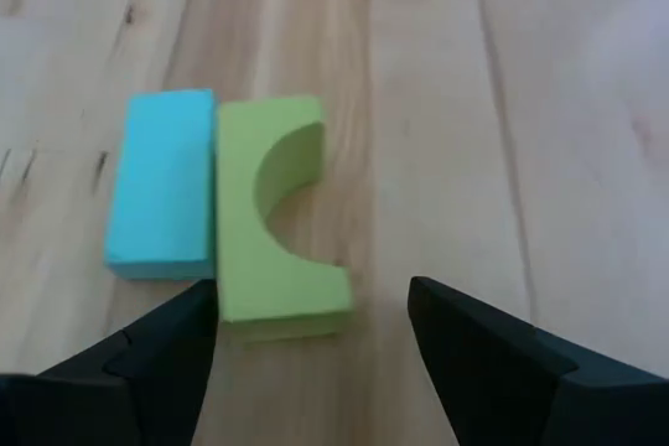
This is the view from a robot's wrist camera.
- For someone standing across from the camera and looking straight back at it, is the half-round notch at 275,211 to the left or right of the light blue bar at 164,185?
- left
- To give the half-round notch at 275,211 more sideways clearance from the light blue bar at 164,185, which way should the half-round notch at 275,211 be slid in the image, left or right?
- right
